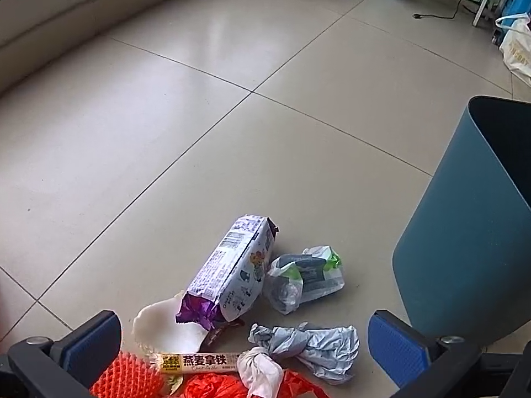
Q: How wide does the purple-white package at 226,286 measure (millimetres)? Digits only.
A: 76
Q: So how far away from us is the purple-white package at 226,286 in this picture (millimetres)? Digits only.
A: 464
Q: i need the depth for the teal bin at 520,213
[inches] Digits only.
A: 12.4
